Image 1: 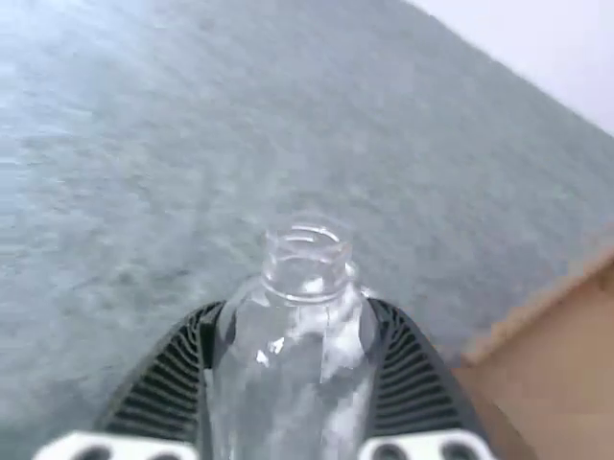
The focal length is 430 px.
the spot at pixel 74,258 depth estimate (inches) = 10
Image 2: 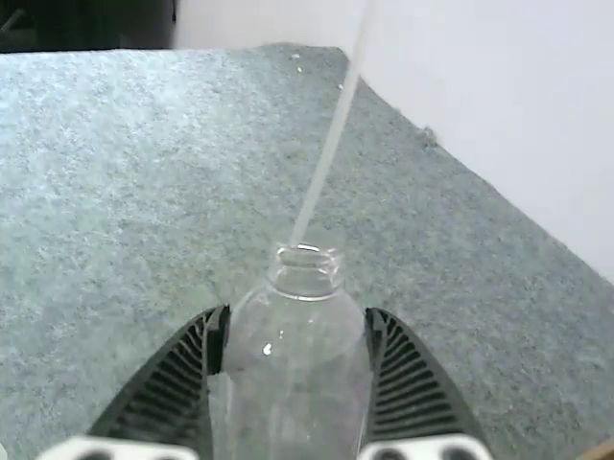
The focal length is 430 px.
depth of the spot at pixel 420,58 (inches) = 21
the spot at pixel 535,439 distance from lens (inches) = 11
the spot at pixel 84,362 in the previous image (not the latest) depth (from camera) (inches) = 9
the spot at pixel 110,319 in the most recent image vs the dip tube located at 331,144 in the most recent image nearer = spot at pixel 110,319 in the most recent image
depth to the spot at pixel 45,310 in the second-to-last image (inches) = 9
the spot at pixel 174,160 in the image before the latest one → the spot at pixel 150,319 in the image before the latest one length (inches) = 4
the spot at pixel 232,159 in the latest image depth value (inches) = 16
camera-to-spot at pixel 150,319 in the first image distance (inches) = 10
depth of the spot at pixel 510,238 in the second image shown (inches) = 16
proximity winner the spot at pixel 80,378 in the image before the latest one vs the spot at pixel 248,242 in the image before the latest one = spot at pixel 80,378 in the image before the latest one
